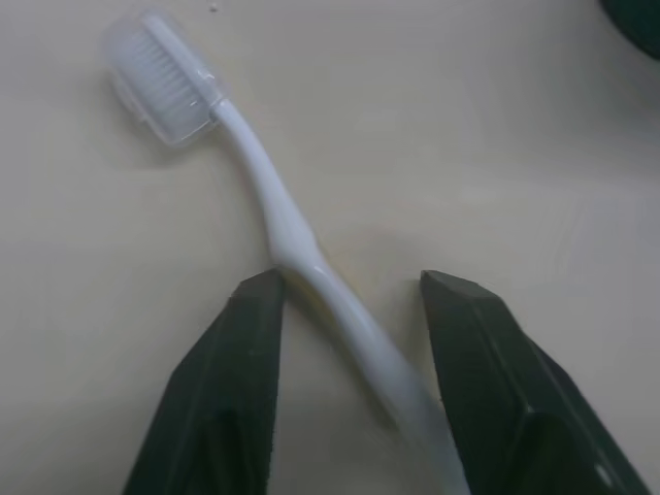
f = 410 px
**Camera-to-point column 216, row 338 range?**
It's 7.1 centimeters away.

**Where in the image do you see a toothbrush, and how far from the camera (in cm)? (Use "none" if it's out of view.)**
column 270, row 207, 9.7 centimeters

**Find the depth of point column 338, row 340.**
Roughly 9.7 centimeters from the viewpoint.

